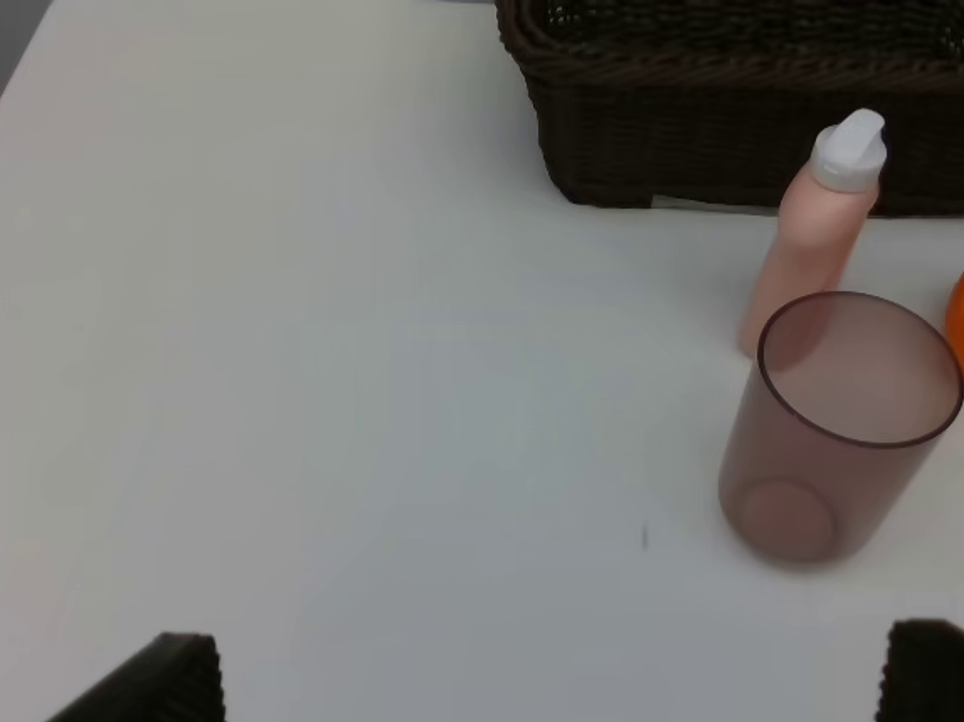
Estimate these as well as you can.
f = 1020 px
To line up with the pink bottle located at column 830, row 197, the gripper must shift right.
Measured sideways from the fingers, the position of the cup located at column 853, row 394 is 4.7 inches to the right.
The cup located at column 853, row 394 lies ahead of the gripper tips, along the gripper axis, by 9.8 inches.
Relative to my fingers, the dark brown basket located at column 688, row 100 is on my right.
